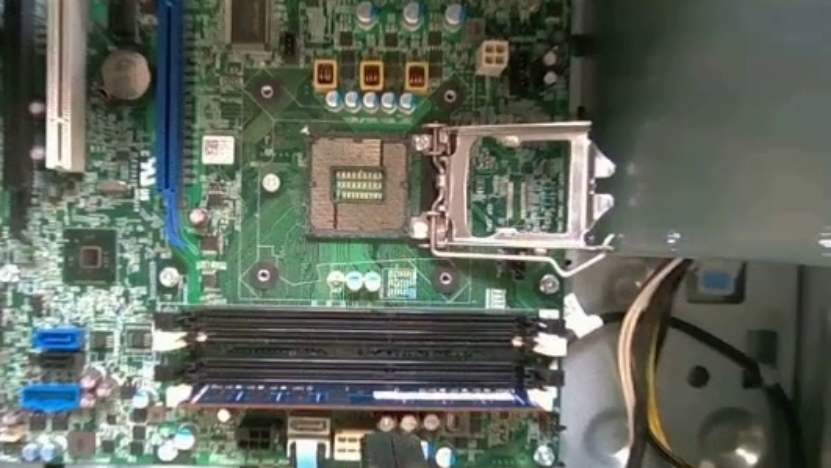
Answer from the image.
(1) Does the open processor socket have a width below 20 millimeters?
Solution: no
(2) Is the open processor socket down or up from the ram as it appears in the image?
Solution: up
